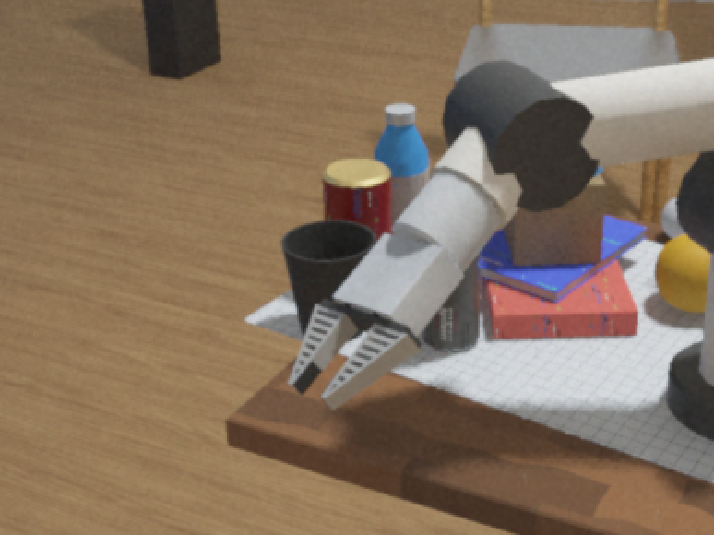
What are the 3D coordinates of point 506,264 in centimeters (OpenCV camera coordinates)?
(14.4, -0.3, 113.4)

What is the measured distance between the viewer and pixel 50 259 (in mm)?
2644

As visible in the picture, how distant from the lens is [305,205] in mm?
2853

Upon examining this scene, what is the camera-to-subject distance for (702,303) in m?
1.080

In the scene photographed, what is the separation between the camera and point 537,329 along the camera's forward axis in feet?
3.534

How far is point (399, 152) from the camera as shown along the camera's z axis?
1186 mm

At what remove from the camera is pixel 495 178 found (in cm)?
85.1

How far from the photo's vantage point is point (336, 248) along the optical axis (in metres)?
1.115

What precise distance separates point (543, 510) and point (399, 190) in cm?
43.0

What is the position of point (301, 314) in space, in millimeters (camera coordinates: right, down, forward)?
(-50, 43, 1084)

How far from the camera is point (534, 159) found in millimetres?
857

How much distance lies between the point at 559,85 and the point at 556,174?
0.070 metres

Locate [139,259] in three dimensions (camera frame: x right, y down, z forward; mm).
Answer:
(-475, -20, 2628)

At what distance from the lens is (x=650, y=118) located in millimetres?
853
